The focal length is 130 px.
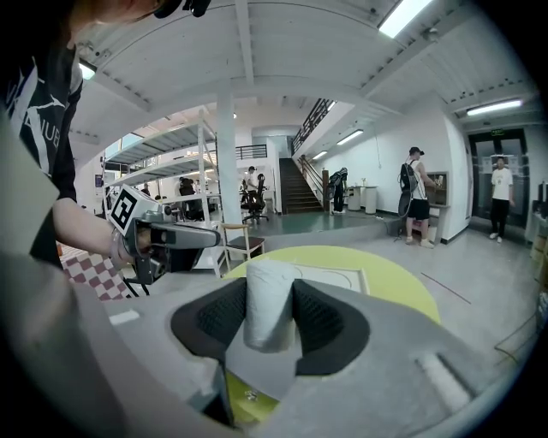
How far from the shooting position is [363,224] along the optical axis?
224.6cm

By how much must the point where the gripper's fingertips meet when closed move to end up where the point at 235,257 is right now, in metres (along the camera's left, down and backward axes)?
(0.568, 0.599, -1.859)

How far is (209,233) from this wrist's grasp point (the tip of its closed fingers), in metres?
0.135

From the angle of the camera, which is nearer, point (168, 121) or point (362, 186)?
point (362, 186)

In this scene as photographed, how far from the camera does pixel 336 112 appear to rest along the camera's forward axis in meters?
2.472

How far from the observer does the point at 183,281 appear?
137.1 centimetres

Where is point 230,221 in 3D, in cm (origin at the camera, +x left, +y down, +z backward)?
(60.7, 8.8, -189.2)

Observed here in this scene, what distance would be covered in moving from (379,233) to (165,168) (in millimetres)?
3749

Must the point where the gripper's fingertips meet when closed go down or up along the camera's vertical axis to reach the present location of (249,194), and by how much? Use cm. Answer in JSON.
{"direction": "up", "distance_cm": 57.0}

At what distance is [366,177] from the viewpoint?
3.360m

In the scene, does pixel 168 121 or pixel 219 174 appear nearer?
pixel 219 174

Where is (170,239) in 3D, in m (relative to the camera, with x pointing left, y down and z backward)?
(0.157, 0.036, -0.172)

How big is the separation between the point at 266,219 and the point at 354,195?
2.837 metres

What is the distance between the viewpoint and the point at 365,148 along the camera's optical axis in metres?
3.206

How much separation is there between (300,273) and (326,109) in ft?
15.374

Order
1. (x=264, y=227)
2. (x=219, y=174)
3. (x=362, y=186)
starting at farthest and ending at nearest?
(x=362, y=186), (x=264, y=227), (x=219, y=174)

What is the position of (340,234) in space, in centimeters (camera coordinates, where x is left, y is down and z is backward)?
(-123.8, 33.6, -214.6)

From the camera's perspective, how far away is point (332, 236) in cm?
214.4

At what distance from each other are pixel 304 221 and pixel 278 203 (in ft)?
4.038

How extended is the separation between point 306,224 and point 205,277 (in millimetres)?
2067

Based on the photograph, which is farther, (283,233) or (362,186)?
(362,186)

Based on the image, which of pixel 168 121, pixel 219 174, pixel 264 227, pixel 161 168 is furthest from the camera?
pixel 168 121

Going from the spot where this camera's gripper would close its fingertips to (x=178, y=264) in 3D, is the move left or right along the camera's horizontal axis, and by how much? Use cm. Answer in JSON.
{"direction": "left", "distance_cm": 17.7}

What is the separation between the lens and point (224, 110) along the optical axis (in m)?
1.608

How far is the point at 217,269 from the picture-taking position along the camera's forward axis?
147.0 cm

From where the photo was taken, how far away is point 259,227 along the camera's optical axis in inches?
106.73

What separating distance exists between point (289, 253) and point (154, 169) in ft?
6.043
